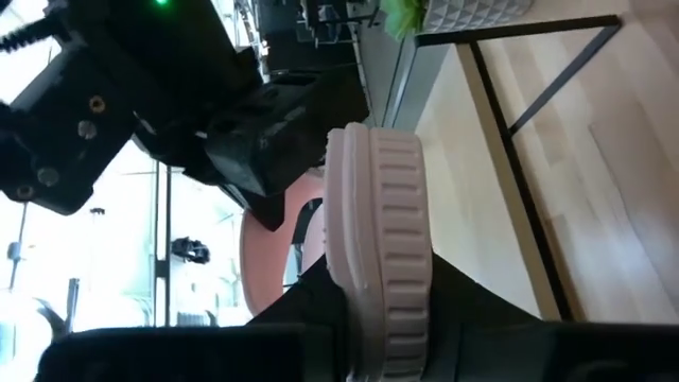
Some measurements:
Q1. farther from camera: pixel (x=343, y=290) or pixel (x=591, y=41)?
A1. Pixel (x=591, y=41).

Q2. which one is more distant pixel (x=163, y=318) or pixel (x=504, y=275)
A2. Pixel (x=163, y=318).

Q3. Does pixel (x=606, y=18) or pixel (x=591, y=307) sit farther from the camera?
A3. Pixel (x=591, y=307).

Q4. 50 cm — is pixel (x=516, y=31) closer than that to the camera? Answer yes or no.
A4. Yes.

